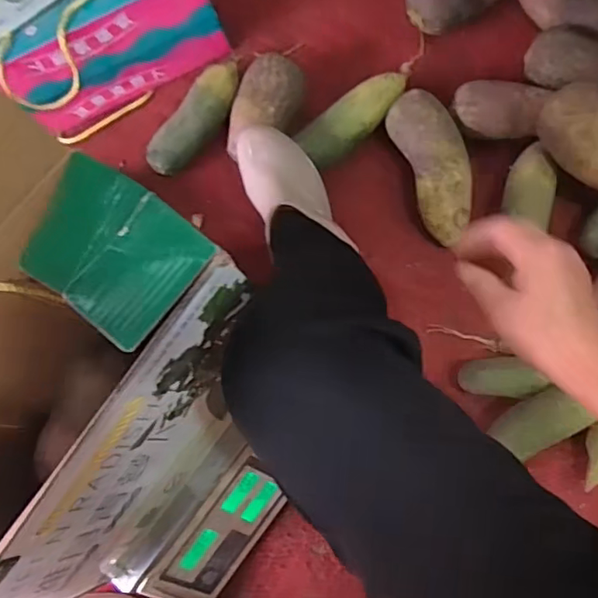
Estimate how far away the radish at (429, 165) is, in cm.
70.5
